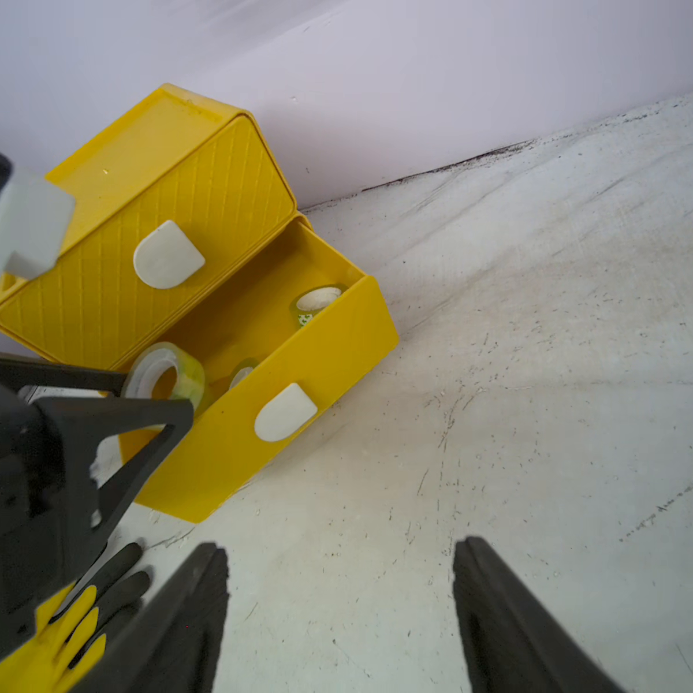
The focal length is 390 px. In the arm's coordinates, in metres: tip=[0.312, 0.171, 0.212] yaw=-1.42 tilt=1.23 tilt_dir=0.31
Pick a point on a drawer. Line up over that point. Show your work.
Drawer: pixel (328, 360)
Where the gripper would land: (472, 652)
Gap right in the image ≈ -0.041 m
Gap up in the image ≈ 0.129 m
Image right, in the arm's axes = (cos(yaw), sin(yaw)) = (cos(-1.42), sin(-1.42)) = (0.150, -0.989)
Image up, in the arm's axes = (-sin(yaw), cos(yaw)) = (0.989, 0.150)
Move = gap right · image right + gap up · image up = -0.041 · (0.150, -0.989) + 0.129 · (0.989, 0.150) = (0.121, 0.060) m
New position = tip + move = (0.312, 0.171) + (0.121, 0.060) = (0.433, 0.231) m
Length of the move = √(0.121² + 0.060²) = 0.135 m
Already lined up (within 0.02 m)? 0.135 ≥ 0.02, so no
